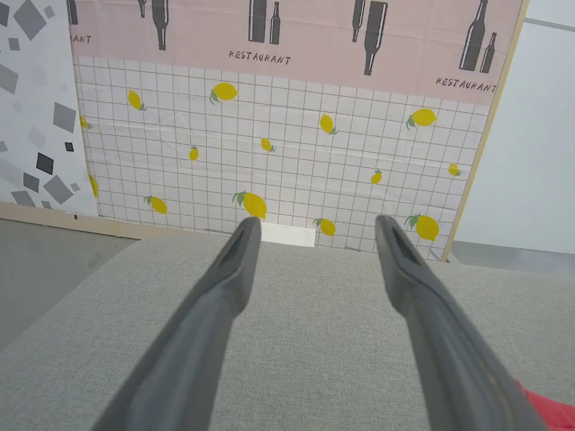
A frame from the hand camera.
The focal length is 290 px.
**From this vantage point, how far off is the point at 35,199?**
112.1 centimetres

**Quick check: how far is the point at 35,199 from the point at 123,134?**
49.4 centimetres

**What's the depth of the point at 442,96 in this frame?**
79.8 centimetres

